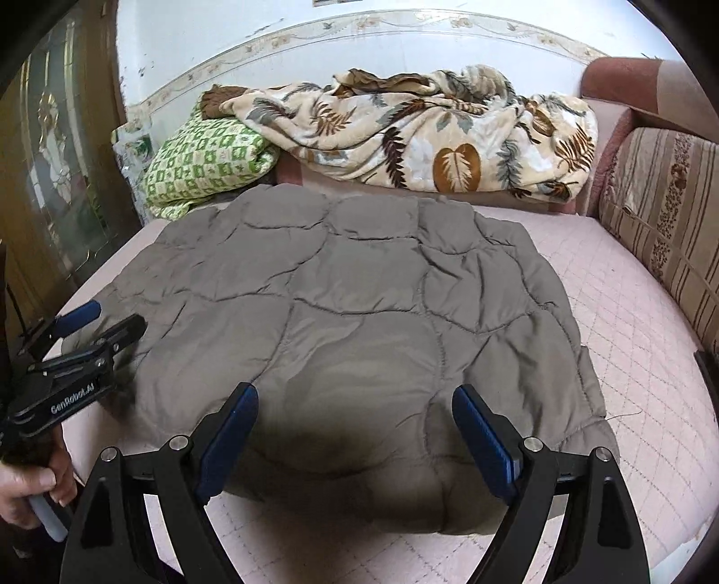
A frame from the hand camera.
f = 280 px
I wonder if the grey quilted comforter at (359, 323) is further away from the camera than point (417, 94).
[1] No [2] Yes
[1]
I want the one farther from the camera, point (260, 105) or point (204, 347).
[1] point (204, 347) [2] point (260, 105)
[2]
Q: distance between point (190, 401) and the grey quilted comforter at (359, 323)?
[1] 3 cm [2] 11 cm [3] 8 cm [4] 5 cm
[2]
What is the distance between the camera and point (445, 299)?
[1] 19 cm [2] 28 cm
[1]
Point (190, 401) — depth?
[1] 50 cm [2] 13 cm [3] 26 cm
[2]
